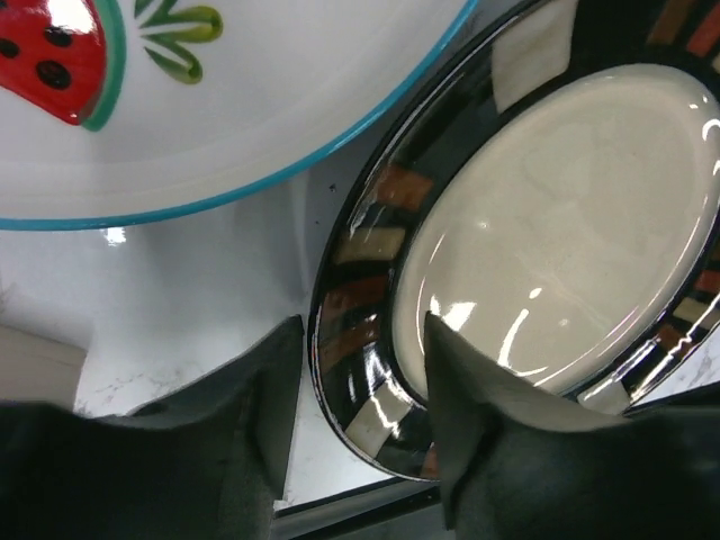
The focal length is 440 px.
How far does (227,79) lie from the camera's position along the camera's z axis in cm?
10.8

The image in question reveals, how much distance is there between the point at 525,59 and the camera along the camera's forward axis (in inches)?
4.59

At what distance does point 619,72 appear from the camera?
0.137 m

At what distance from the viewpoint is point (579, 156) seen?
0.156 m

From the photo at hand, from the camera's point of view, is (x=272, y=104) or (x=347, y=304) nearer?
(x=272, y=104)

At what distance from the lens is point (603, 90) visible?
14.1cm

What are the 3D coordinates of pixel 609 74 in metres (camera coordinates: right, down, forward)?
(0.076, -0.062, 0.136)

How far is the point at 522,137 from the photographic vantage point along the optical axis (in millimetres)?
140

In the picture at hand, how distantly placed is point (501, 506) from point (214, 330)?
112 millimetres

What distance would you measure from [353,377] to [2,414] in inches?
4.92

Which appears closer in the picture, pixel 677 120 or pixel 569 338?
pixel 677 120

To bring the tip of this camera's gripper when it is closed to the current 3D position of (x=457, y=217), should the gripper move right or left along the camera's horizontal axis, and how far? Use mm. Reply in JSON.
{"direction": "right", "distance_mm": 33}

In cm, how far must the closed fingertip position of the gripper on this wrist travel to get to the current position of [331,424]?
3.8

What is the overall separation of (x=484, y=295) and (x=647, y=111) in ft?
0.286

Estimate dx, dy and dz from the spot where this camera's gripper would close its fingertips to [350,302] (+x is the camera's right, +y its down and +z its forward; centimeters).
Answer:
(-0.3, -0.9, -1.3)

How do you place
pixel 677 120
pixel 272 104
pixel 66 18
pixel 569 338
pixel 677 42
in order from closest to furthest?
pixel 66 18
pixel 272 104
pixel 677 42
pixel 677 120
pixel 569 338

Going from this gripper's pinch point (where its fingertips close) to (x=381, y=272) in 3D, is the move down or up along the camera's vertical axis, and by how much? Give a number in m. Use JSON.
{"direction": "up", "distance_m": 0.018}

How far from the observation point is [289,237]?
0.470ft

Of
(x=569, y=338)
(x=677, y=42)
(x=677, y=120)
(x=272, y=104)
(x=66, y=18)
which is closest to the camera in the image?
(x=66, y=18)

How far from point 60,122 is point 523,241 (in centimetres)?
15.0

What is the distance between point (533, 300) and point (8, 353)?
184 millimetres

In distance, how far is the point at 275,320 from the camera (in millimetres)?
158

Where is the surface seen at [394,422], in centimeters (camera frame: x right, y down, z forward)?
(1.1, 6.1, 18.0)

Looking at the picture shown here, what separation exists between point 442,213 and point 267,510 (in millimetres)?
99

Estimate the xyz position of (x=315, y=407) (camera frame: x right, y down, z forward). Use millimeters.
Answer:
(-22, 59, 190)

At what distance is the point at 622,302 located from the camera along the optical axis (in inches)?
8.39

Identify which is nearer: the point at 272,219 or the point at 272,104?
the point at 272,104
